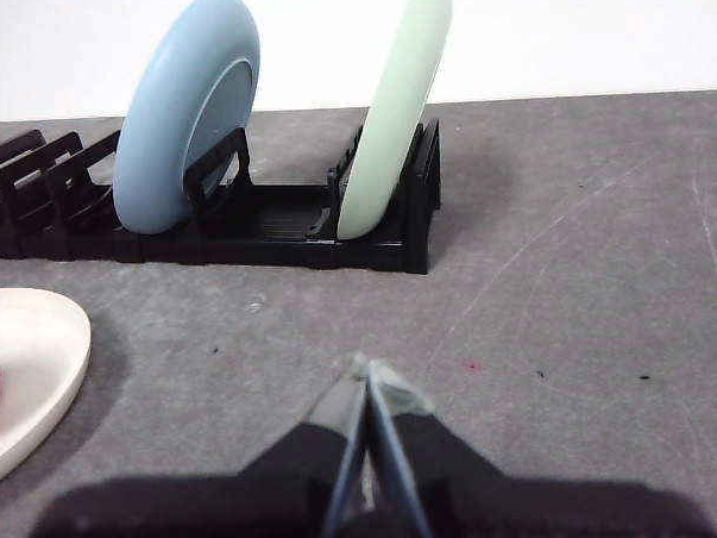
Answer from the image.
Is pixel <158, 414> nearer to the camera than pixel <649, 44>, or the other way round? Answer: Pixel <158, 414>.
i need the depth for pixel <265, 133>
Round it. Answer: 70 centimeters.
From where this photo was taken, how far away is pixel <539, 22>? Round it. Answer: 68 centimeters.
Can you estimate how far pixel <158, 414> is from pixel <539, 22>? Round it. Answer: 65 centimeters.
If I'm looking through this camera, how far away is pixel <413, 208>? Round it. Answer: 37 centimeters.
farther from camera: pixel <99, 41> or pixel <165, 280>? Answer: Pixel <99, 41>.
